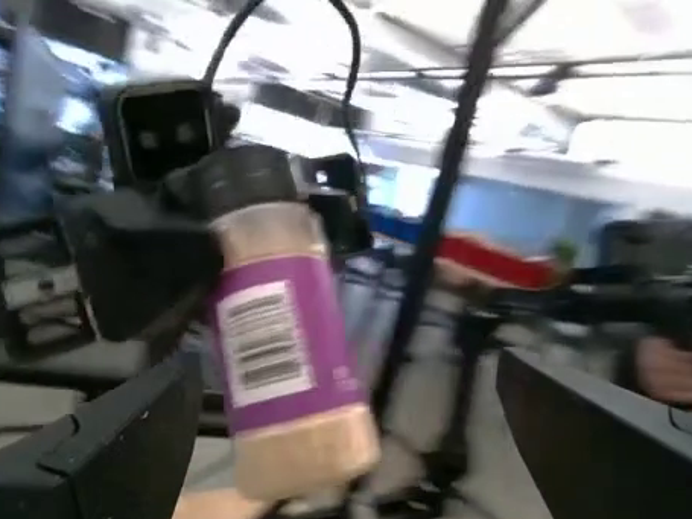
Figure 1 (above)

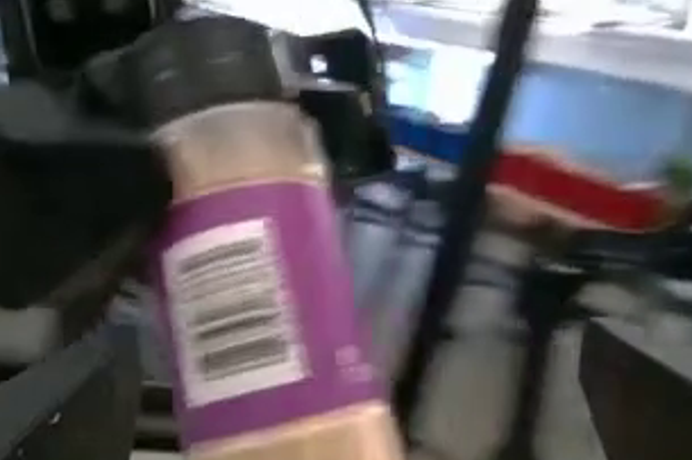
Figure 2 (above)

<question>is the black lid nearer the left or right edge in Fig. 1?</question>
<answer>Left.</answer>
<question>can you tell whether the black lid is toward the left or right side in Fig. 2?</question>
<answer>Left.</answer>
